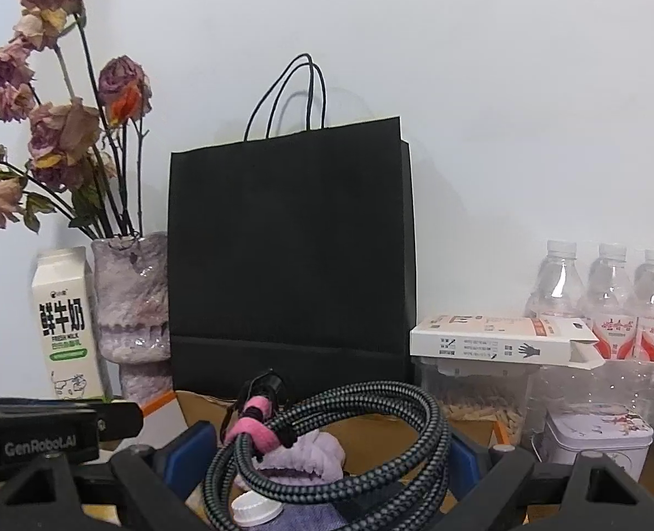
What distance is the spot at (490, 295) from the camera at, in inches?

16.8

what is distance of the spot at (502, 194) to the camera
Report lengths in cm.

41.6

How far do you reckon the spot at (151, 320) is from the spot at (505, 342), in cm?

36.0

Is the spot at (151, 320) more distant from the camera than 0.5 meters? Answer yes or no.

no

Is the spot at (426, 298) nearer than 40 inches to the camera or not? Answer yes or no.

yes

